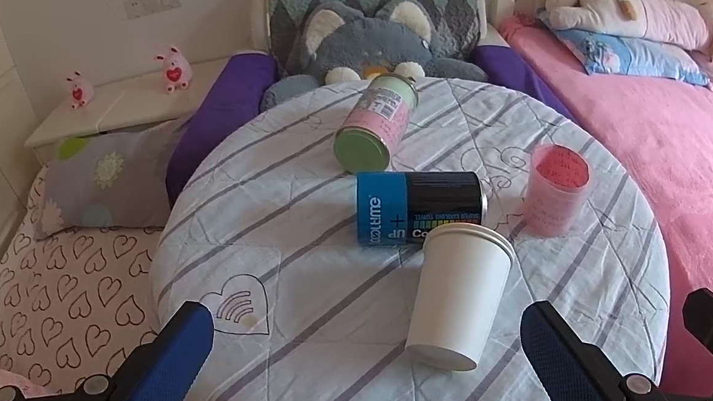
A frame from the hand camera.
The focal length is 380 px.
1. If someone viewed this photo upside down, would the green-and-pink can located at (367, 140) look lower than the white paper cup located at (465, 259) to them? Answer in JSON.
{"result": "yes"}
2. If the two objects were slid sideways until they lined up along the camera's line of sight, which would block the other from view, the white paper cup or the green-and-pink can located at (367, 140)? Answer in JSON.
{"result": "the white paper cup"}
